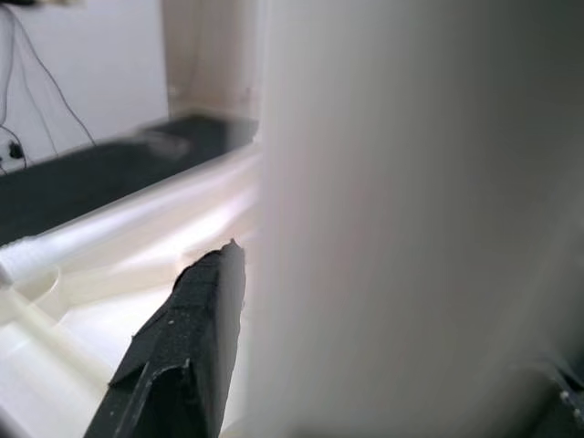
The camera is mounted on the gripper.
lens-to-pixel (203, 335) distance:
2.7 inches
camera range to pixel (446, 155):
2.6 inches
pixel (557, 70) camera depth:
2.2 inches
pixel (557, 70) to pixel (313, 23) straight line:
1.5 inches
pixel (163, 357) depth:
2.5 inches
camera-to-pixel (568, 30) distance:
2.6 inches
